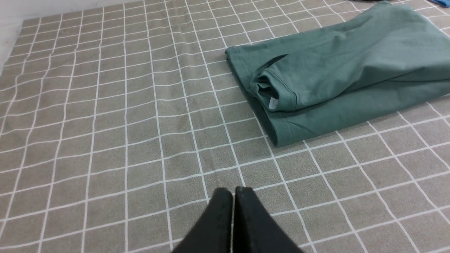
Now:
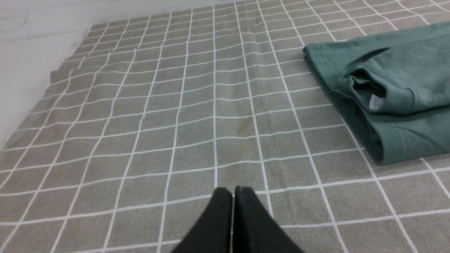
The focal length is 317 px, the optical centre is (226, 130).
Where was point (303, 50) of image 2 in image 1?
[225, 52]
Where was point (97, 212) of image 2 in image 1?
[72, 203]
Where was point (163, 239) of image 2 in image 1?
[128, 217]
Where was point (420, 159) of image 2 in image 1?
[302, 141]
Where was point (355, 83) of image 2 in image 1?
[260, 88]
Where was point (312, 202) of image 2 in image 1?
[232, 178]
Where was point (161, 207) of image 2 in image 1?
[123, 194]
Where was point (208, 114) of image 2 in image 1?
[151, 114]
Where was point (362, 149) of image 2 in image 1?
[266, 136]
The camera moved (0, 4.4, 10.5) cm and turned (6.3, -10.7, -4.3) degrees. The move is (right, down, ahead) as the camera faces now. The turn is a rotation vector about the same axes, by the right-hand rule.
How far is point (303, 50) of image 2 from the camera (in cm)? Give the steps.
Match in image 1: (225, 52)
Lens distortion: small
With the camera's turn undone = (225, 52) rotated by (-6.3, 10.7, 4.3) degrees = (289, 89)
Parallax in y = 89 - 50 = 39 px
Pixels from centre = 89 - 130 = -41 px
Depth = (focal length * move down - pixels from centre * move ahead) / parallax = (317 * 4.4 - (-41) * 10.5) / 39 = (1394.8 - (-430.5)) / 39 = 1825.3 / 39 = 46.8 cm
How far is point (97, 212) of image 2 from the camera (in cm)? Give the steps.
Match in image 1: (72, 203)
Lens distortion: small
With the camera's turn undone = (72, 203) rotated by (-6.3, 10.7, 4.3) degrees = (131, 225)
Parallax in x = 131 - 97 = 34 px
Pixels from centre = 131 - 226 = -95 px
Depth = (focal length * move right - pixels from centre * move ahead) / parallax = (317 * 0 - (-95) * 10.5) / 34 = (0 - (-997.5)) / 34 = 997.5 / 34 = 29.3 cm
